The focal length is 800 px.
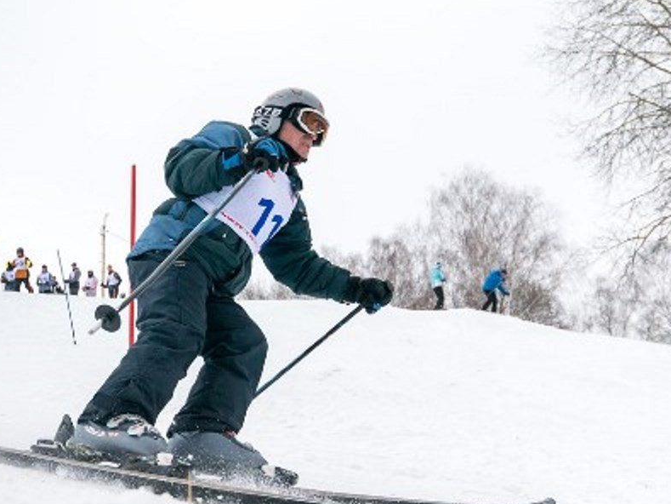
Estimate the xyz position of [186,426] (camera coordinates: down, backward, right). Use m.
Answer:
(0.70, -3.19, -0.59)

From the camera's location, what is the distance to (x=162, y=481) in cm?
223

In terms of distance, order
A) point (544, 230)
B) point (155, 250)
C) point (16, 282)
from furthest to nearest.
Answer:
point (544, 230) > point (16, 282) > point (155, 250)

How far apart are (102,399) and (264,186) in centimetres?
109

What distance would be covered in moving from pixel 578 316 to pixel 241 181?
37.1 m

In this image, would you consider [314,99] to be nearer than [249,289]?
Yes

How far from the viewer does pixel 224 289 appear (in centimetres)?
328

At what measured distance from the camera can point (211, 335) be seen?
331cm

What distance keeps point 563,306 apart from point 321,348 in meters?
23.7

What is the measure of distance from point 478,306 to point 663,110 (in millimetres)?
16492

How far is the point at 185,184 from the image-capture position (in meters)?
3.04

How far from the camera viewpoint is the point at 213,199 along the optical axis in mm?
3167

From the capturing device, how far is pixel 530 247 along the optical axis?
29401 millimetres

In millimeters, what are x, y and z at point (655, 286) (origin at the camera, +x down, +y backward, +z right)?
(1462, -34065, 13567)

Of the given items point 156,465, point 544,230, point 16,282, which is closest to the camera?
point 156,465

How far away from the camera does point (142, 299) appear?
116 inches

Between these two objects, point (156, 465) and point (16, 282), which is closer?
point (156, 465)

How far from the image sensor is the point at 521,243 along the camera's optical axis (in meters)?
29.4

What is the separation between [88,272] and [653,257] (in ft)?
48.8

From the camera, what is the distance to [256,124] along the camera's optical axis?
3434mm

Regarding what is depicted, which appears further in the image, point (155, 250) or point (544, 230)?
point (544, 230)

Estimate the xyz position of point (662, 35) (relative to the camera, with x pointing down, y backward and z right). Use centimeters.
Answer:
(-334, -1240, 503)

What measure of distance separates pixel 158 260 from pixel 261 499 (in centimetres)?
121
